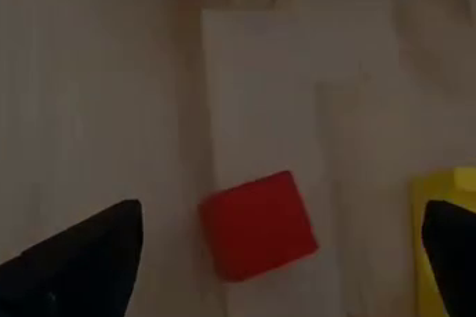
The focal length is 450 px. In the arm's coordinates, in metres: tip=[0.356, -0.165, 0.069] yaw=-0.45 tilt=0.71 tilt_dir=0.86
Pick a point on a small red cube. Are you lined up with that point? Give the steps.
Small red cube: pixel (258, 223)
Spot straight below the gripper: (252, 245)
Offset right in the picture ≈ 0.002 m
Offset up in the picture ≈ 0.008 m
Picture right, in the arm's axes = (cos(yaw), sin(yaw)) = (cos(-0.45), sin(-0.45)) = (0.900, -0.435)
Picture up, in the arm's axes = (-sin(yaw), cos(yaw)) = (0.435, 0.900)
Move = offset right × picture right + offset up × picture up = 0.002 × (0.900, -0.435) + 0.008 × (0.435, 0.900) = (0.005, 0.006) m
Target = tip + move = (0.356, -0.165) + (0.005, 0.006) = (0.361, -0.159) m
Distance to move = √(0.005² + 0.006²) = 0.008 m
Lined up (within 0.02 m)? 0.008 < 0.02, so yes
